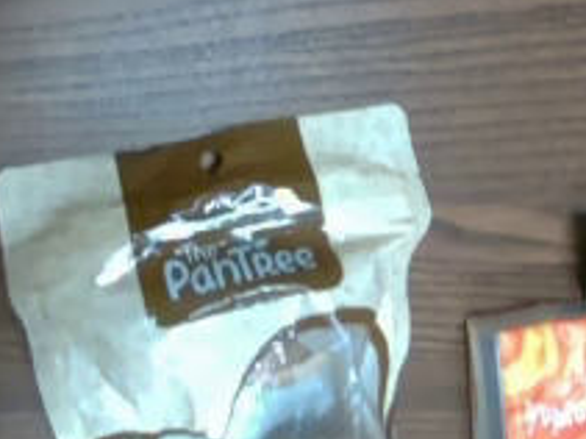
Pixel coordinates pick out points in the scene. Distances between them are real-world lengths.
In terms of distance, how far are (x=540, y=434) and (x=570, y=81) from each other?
0.136 meters

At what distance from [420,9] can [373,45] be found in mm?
24

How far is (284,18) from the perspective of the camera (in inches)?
12.98

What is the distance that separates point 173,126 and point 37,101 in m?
0.049

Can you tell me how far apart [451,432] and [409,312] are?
52 millimetres

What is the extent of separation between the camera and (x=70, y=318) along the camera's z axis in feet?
0.984

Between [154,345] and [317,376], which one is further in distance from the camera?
[317,376]

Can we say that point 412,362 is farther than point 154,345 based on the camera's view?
Yes

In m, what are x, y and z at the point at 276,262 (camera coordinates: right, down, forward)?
(-0.007, 0.014, 0.313)

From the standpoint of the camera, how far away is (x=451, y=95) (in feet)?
1.161

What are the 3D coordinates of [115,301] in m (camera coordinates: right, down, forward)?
(-0.060, 0.027, 0.300)

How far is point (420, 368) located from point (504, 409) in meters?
0.034

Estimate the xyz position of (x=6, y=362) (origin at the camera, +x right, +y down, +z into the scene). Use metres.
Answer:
(-0.101, 0.051, 0.314)

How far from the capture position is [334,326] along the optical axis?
1.056 feet

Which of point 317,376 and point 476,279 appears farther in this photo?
point 476,279

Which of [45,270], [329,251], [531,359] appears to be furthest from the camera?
[531,359]

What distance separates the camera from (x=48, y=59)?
12.03 inches

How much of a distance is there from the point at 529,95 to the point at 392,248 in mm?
87

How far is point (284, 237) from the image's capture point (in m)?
0.316

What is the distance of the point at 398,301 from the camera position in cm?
34.6

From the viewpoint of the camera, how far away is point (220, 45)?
324mm

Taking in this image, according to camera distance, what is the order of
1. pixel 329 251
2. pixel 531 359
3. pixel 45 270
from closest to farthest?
pixel 45 270
pixel 329 251
pixel 531 359

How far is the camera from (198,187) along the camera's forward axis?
1.030 ft
